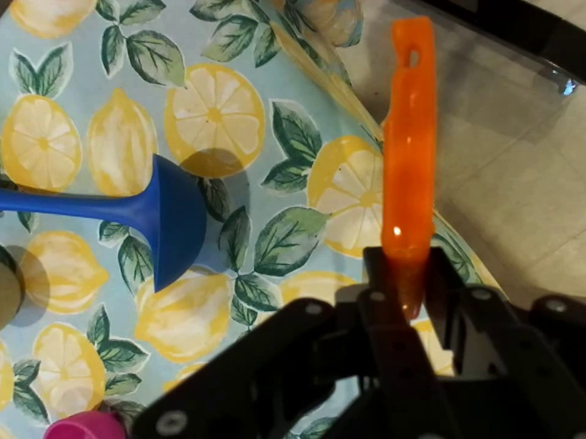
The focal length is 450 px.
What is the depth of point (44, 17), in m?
0.34
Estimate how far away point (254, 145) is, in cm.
29.8
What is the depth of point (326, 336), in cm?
11.8
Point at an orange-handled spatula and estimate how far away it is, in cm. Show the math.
Position in the image: (410, 159)
Endpoints: (382, 167), (434, 168)
Size in the image = √((434 − 382)² + (168 − 167)²) = 52 px
Actual size ≈ 1.7 cm
Distance = focal length × actual size ÷ size in the image = 450 × 1.7 ÷ 52 = 14.7 cm
